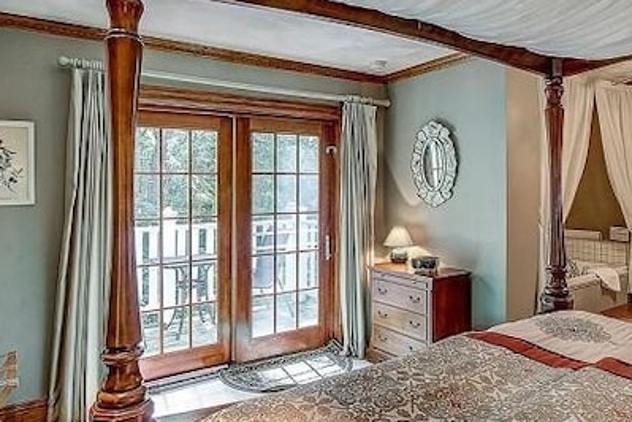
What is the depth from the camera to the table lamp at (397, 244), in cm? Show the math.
Opposite edges: (397, 225), (397, 263)
True size parallel to the image plane ≈ 30.8 cm
Apparent size = 263 - 225 = 38 px
Focal length ≈ 510 px
Distance = focal length × true size / apparent size = 510 × 30.8 / 38 = 413.4 cm
